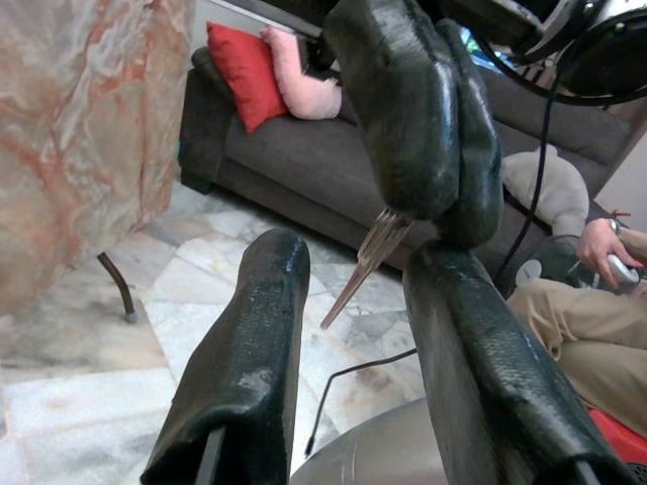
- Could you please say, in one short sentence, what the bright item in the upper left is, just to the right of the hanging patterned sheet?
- It is a red cushion.
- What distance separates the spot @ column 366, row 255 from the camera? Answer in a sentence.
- From the look of it, the spot @ column 366, row 255 is 11.7 cm from the camera.
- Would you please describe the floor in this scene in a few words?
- Pale, marble-look tiled floor
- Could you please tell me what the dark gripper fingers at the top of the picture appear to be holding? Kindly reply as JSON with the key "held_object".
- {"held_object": "a shiny, see-through fork-like utensil"}
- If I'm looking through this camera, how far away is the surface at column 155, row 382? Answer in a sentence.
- From where the picture was taken, the surface at column 155, row 382 is about 87.4 cm away.
